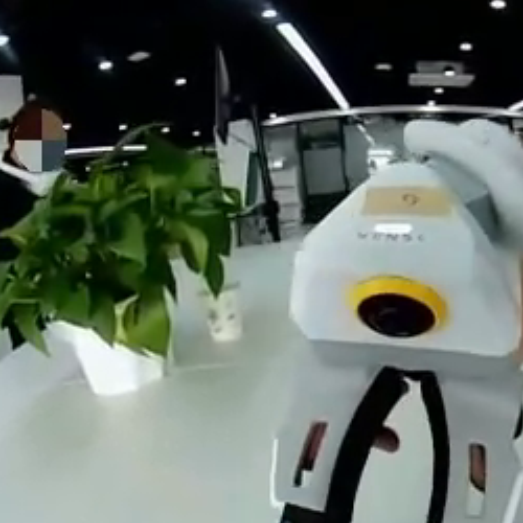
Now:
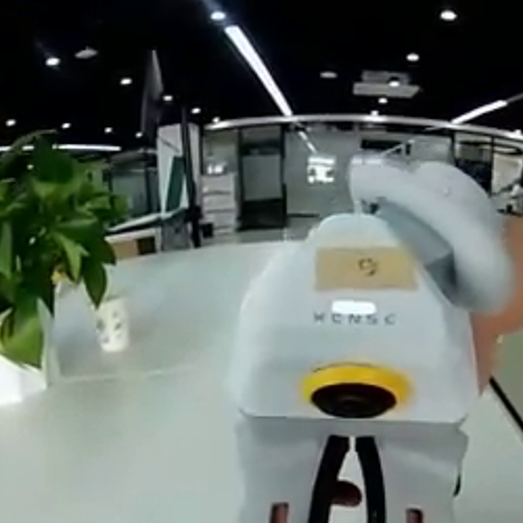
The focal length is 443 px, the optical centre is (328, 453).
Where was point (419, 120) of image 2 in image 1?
[476, 108]
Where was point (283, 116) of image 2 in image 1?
[340, 109]
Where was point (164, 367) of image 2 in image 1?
[285, 356]
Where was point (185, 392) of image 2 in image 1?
hidden
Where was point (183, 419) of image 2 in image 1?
hidden
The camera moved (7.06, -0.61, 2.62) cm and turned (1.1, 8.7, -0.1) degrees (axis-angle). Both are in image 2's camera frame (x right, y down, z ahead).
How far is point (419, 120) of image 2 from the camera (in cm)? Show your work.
Match in image 1: (476, 108)
Lens distortion: too large to triangulate
Estimated depth: about 452.3 cm
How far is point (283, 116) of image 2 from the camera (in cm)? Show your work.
Match in image 1: (340, 109)
Lens distortion: too large to triangulate
Estimated depth: about 453.5 cm
